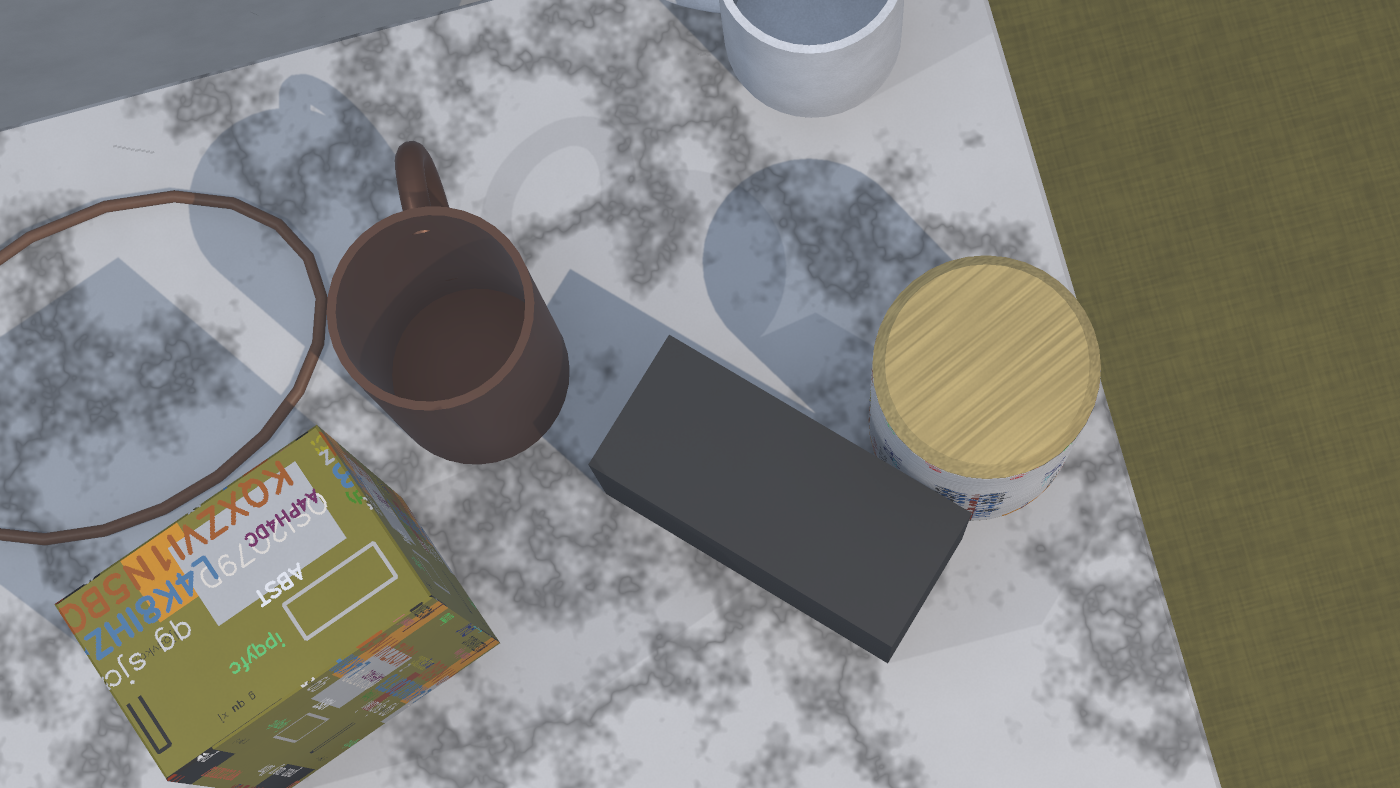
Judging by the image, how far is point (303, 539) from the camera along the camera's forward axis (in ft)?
2.580

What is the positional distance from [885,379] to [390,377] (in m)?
0.207

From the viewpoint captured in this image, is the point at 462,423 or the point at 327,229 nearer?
the point at 462,423

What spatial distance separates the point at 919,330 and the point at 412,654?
19.6cm

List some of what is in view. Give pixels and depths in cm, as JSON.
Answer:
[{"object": "box", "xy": [276, 622], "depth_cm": 78.2}, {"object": "block", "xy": [779, 498], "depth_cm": 87.3}]

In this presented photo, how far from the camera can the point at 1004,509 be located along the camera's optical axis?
914 millimetres

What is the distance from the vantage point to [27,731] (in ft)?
3.089

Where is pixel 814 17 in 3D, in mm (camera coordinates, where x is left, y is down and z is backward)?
(-43, -141, -971)

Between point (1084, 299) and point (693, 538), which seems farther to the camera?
point (1084, 299)

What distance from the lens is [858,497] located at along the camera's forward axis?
0.871 meters

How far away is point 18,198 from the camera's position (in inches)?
38.53

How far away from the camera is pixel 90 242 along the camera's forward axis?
0.974m

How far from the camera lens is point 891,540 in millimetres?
868

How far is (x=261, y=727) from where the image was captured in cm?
79.4

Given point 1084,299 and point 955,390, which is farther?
point 1084,299

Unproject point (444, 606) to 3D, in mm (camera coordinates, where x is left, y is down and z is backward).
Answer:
(80, 66, -806)

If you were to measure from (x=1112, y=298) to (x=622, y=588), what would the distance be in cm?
103.7

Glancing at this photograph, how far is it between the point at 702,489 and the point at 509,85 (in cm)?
19.5
